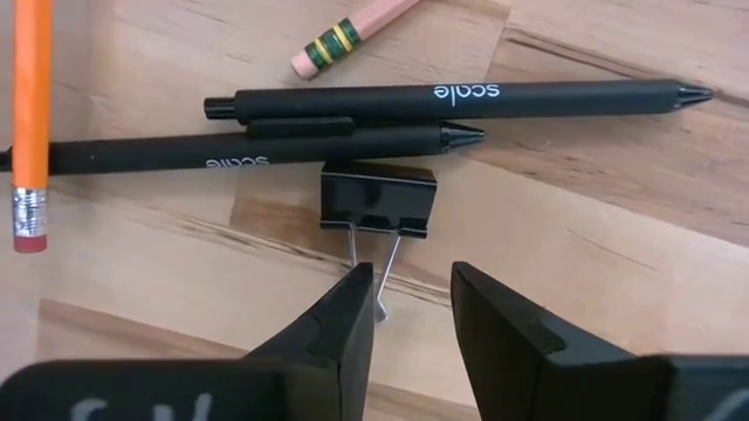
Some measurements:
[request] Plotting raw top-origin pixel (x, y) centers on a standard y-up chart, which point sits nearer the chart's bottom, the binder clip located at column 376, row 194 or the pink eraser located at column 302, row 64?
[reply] The pink eraser
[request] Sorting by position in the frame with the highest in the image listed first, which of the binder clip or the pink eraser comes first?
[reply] The pink eraser
